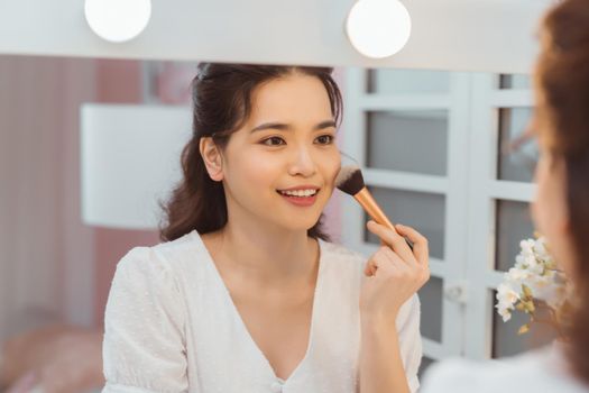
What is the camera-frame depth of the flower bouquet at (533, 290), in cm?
72.9
